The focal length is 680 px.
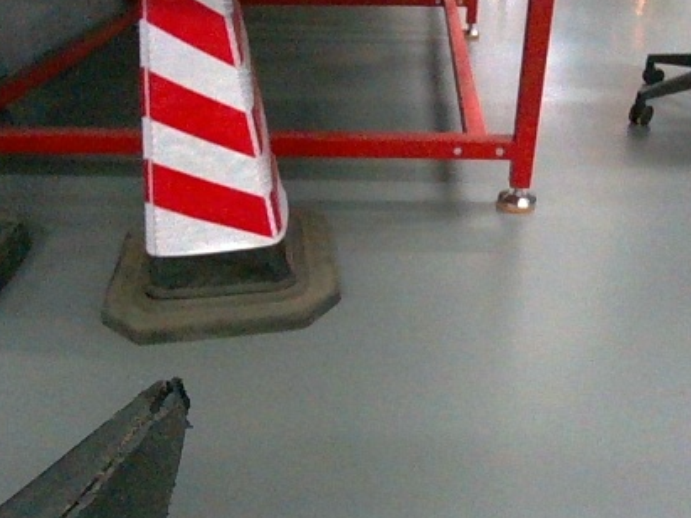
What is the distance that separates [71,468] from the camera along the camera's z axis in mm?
84

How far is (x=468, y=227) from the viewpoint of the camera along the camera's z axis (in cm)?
131.0

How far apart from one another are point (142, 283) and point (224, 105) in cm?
33.8

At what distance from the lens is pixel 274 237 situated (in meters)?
1.062

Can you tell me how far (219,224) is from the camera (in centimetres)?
104.2

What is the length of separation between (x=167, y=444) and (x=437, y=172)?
4.821ft

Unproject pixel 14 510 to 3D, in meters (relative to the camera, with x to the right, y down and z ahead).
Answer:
(-0.037, 0.028, 0.078)

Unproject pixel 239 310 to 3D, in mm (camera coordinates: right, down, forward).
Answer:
(-161, 78, 1050)

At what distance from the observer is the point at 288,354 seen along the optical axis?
100.5 centimetres

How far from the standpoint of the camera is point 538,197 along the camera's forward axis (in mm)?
1411

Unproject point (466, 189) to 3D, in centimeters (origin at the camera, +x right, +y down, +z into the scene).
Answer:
(26.8, -15.5, 146.1)

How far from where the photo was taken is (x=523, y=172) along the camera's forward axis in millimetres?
1321

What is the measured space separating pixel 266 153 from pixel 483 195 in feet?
1.860

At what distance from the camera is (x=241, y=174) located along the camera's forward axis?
101.7cm

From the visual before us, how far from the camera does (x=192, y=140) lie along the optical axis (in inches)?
38.82
